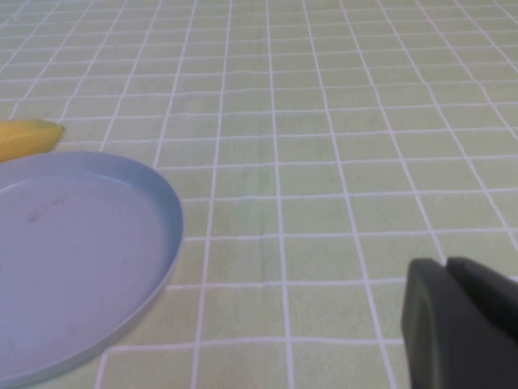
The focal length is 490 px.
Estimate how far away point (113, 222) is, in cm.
33.8
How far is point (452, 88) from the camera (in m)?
0.46
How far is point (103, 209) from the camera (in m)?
0.35
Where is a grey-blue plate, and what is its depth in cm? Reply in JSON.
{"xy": [92, 220], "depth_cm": 33.9}
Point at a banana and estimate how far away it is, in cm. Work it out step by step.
Pixel: (24, 138)
Edge pixels: (31, 120), (32, 154)
Size in the image = √((32 − 31)² + (154 − 120)²) = 34 px
True size ≈ 2.6 cm
Distance from the camera = focal length × true size ÷ size in the image = 490 × 2.6 ÷ 34 = 37.5 cm
